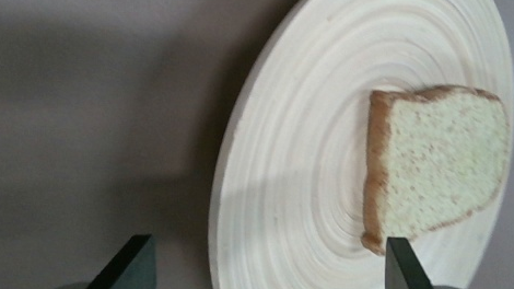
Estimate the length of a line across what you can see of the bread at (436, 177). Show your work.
Actual size ≈ 11.2 cm
Opposite edges: (434, 231), (441, 85)
Apparent size = √((441 - 434)² + (231 - 85)²) = 146 px
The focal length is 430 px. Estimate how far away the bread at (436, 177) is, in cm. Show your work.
Depth = focal length × actual size / apparent size = 430 × 11.2 / 146 = 33.0 cm
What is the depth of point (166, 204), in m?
0.220
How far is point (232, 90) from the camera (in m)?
0.236
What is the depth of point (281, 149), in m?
0.232
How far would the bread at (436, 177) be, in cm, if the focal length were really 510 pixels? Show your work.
Depth = focal length × actual size / apparent size = 510 × 11.2 / 146 = 39.1 cm
